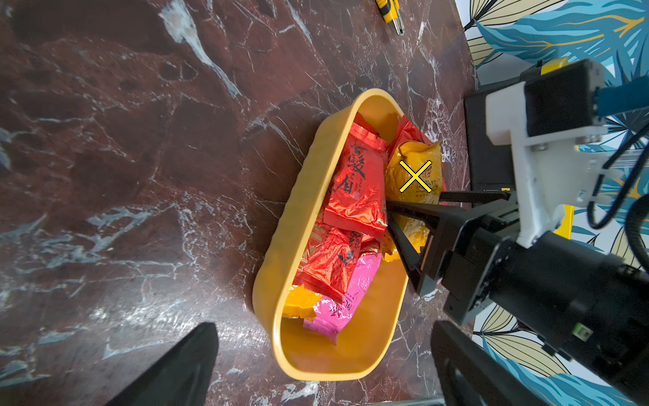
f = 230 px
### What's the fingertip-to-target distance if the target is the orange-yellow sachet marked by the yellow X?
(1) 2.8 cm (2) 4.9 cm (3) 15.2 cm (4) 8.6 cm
3

